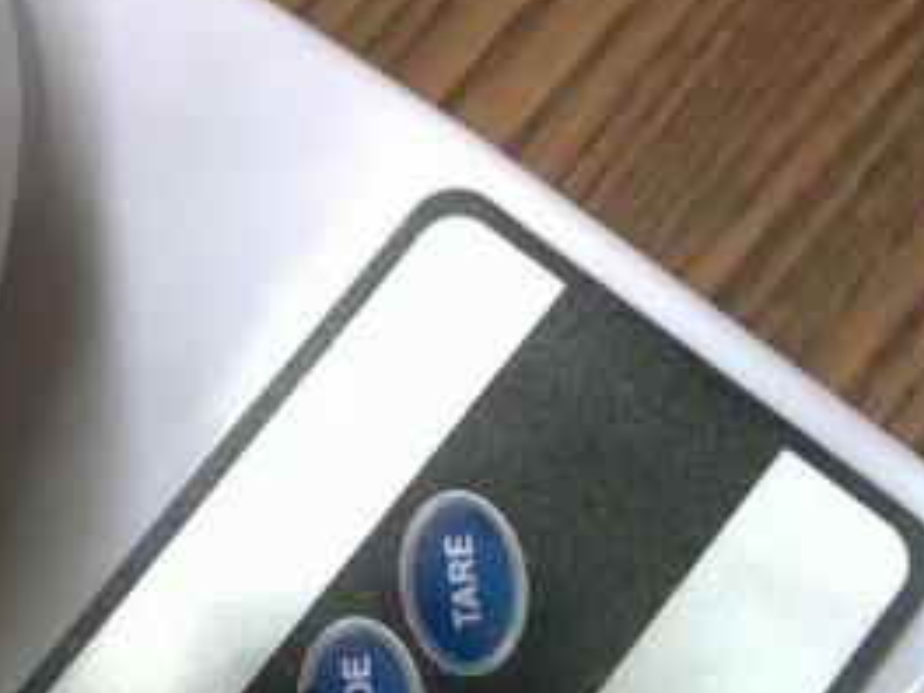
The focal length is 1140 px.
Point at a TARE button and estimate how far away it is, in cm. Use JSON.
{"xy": [463, 586], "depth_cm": 10.0}
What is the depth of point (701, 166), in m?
0.125
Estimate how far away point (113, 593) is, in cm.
10.2
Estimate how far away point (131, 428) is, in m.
0.105
